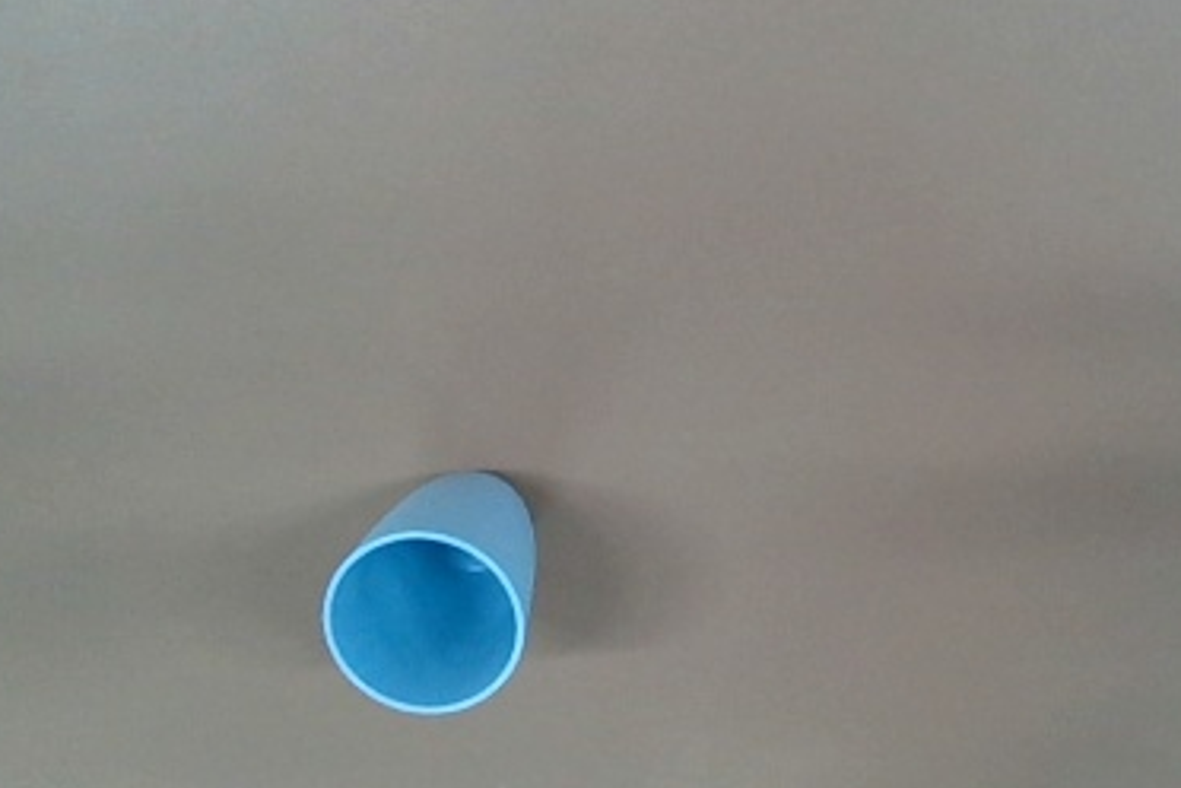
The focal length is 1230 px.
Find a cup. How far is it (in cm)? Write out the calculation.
Location: (430, 605)
Edge pixels: (428, 481), (428, 713)
Size in pixels = 713 − 481 = 232 px
Actual size ≈ 9.7 cm
Depth = focal length × actual size ÷ size in pixels = 1230 × 9.7 ÷ 232 = 51.4 cm
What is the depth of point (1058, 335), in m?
0.558
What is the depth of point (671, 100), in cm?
52.8
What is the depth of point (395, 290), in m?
0.550
